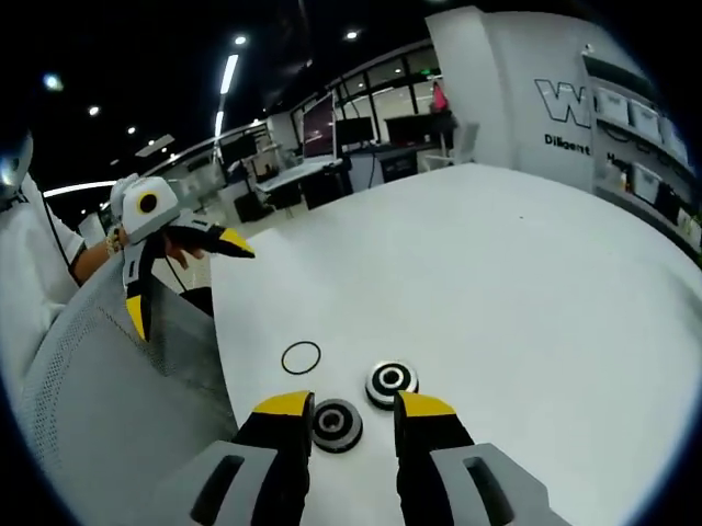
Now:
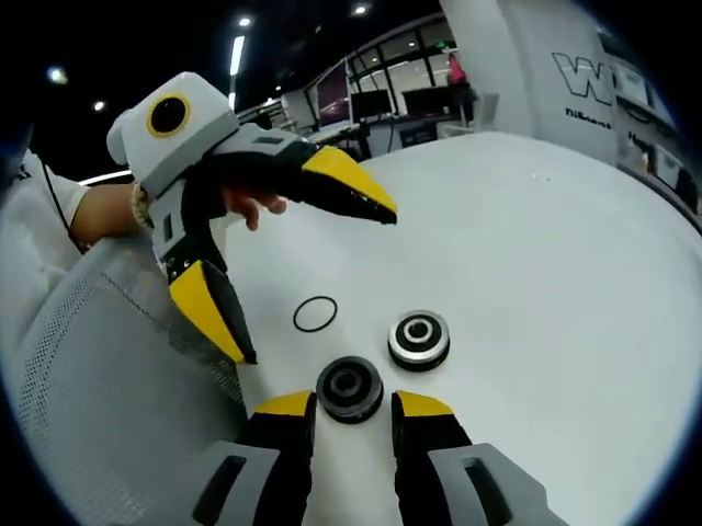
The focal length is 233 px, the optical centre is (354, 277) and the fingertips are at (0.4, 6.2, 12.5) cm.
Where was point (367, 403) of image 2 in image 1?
[349, 437]
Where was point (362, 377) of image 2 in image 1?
[344, 416]
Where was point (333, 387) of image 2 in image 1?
[321, 424]
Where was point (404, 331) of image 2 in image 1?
[379, 378]
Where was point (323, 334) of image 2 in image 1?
[308, 377]
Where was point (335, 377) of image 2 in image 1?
[322, 416]
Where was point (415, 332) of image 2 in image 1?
[388, 379]
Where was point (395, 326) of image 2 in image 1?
[372, 372]
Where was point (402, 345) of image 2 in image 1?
[377, 390]
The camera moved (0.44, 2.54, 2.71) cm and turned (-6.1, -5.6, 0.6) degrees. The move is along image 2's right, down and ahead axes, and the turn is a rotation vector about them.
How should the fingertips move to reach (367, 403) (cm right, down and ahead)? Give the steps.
Match in image 1: (349, 437)
Lens distortion: too large to triangulate
Depth ≈ 12.3 cm
Right of the camera ≈ 0.8 cm
Down from the camera ≈ 7.5 cm
From the fingertips = (right, down, depth) - fingertips = (0.8, 7.5, 12.3) - (0.4, 6.2, 12.5) = (0.4, 1.3, -0.2) cm
Between the fingers? maybe
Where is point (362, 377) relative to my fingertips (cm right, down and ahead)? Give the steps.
Match in image 1: (344, 416)
Lens distortion: too large to triangulate
Depth ≈ 13.5 cm
Right of the camera ≈ 0.5 cm
Down from the camera ≈ 6.3 cm
From the fingertips = (right, down, depth) - fingertips = (0.5, 6.3, 13.5) - (0.4, 6.2, 12.5) = (0.1, 0.1, 1.0) cm
Between the fingers? maybe
